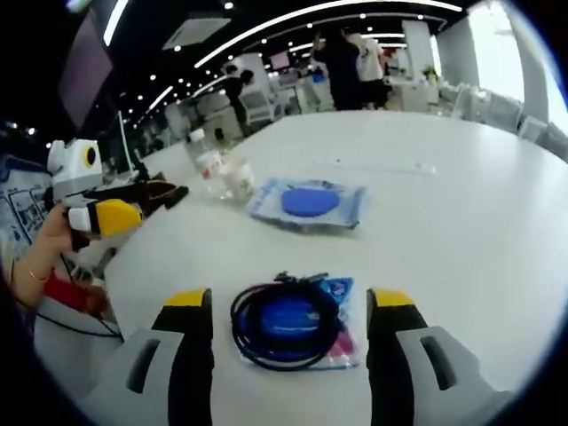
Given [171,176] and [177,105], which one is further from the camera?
[177,105]

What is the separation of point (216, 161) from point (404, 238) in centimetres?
39.3

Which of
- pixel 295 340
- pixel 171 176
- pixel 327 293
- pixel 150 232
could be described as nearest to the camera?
pixel 295 340

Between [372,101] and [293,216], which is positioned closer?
[293,216]

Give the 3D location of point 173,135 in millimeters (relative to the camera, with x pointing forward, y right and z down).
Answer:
(4076, -3059, -1982)

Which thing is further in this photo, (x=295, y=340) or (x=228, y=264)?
(x=228, y=264)

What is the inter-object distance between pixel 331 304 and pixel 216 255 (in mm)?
211

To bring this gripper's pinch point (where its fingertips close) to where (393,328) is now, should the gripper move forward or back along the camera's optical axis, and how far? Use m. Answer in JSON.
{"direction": "back", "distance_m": 0.070}

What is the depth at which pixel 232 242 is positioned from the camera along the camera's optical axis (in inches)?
12.23

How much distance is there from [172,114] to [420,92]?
546.1cm

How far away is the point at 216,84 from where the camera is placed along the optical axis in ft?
13.061

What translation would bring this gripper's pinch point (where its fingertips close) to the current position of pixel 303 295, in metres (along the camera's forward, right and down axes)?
(0.063, 0.006, 0.038)

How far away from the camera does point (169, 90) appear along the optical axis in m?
3.543

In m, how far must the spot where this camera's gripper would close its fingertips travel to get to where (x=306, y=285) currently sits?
0.076

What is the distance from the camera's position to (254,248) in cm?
28.9

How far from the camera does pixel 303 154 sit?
0.516 meters

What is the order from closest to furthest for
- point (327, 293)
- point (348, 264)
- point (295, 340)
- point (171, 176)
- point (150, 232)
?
point (295, 340)
point (327, 293)
point (348, 264)
point (150, 232)
point (171, 176)

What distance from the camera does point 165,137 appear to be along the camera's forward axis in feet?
13.008

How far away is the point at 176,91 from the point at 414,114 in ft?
17.731

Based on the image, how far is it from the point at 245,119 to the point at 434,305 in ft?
11.293

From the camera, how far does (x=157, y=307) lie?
0.229m

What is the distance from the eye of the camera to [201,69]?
11.800ft

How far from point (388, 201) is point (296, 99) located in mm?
3506

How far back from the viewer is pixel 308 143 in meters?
0.581

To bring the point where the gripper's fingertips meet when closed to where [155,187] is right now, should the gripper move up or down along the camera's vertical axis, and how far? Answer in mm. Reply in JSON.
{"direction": "up", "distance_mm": 86}

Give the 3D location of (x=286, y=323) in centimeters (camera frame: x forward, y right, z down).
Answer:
(16.7, -0.2, 11.6)

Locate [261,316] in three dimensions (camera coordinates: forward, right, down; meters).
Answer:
(0.174, -0.028, 0.112)
